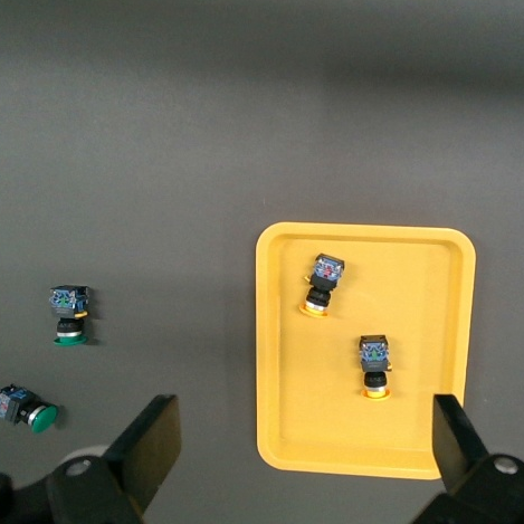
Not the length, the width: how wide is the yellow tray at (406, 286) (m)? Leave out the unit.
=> 0.26
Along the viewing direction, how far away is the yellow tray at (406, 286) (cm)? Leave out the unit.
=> 56
